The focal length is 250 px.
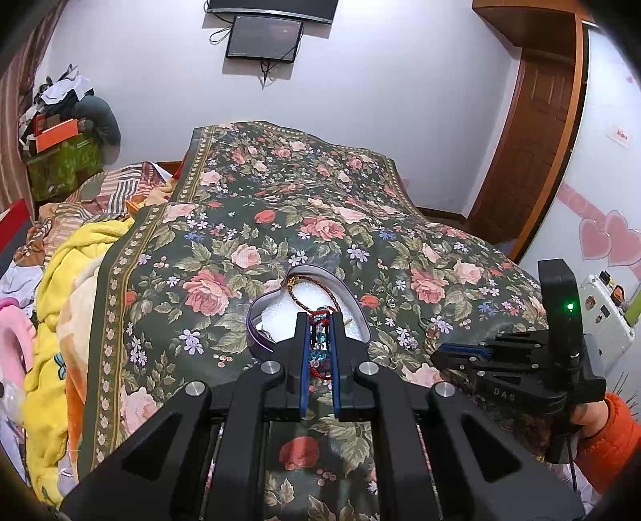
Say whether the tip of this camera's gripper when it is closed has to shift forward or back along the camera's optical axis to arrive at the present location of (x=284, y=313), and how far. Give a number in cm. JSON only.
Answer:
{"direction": "forward", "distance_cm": 6.9}

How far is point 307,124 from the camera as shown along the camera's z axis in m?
1.395

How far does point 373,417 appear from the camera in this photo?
0.211 feet

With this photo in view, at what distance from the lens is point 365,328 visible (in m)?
0.204

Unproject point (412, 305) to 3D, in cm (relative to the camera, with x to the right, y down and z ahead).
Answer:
(11.0, 5.8, 28.0)

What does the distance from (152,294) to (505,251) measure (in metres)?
1.848

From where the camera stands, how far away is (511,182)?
1536 millimetres

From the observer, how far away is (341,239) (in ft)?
0.999

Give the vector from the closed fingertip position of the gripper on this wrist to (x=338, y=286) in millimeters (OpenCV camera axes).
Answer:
(17, -7, 105)

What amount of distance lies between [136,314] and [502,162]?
7.988 ft

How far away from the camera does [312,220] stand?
32.9 centimetres

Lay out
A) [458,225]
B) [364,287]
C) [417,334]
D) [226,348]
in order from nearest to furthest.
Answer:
[226,348], [417,334], [364,287], [458,225]

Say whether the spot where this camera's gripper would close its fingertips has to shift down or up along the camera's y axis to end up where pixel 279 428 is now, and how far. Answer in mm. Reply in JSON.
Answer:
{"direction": "down", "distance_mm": 80}

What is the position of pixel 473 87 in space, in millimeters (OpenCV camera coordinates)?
(1227, -1377, 1346)

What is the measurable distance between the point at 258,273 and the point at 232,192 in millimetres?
343

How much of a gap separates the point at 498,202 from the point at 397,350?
7.090 ft

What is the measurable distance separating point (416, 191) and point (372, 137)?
0.641 metres

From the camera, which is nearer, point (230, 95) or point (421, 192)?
point (230, 95)

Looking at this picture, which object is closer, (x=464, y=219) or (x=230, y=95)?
(x=230, y=95)

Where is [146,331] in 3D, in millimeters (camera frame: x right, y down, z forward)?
(-152, 64, 167)

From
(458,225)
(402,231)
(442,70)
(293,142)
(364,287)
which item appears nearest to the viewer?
(364,287)

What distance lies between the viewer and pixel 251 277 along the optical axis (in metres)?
0.250

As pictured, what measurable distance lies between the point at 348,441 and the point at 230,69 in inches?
63.48

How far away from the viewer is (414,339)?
9.32 inches

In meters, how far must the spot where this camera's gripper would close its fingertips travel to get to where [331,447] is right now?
0.095

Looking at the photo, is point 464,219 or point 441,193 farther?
point 464,219

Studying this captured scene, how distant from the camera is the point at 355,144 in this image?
5.093 ft
